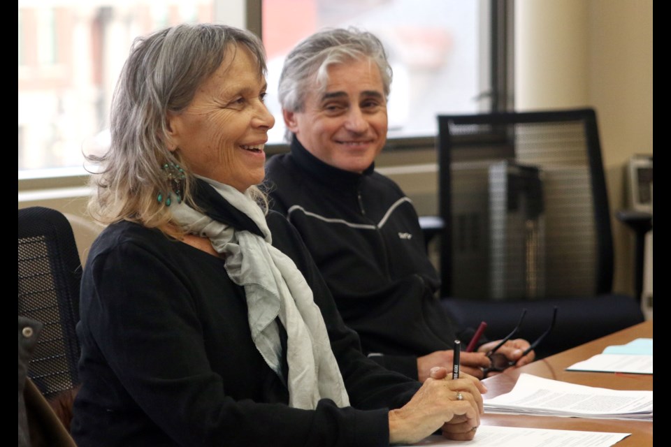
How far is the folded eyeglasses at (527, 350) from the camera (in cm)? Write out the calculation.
Edges: (484, 375), (557, 308)
True span ≈ 16.9 cm
Span in pixels = √((557 − 484)² + (375 − 308)²) = 99 px
Focal length ≈ 2080 px
Distance = focal length × true span ÷ span in pixels = 2080 × 16.9 ÷ 99 = 355.1 cm
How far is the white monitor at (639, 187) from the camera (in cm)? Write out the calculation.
Edges: (639, 155), (639, 211)
True span ≈ 14.3 cm
Span in pixels = 211 − 155 = 56 px
Distance = focal length × true span ÷ span in pixels = 2080 × 14.3 ÷ 56 = 531.1 cm
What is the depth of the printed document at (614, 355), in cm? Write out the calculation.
Edges: (566, 369), (653, 369)
True span ≈ 14.1 cm
Span in pixels = 653 − 566 = 87 px
Distance = focal length × true span ÷ span in pixels = 2080 × 14.1 ÷ 87 = 337.1 cm
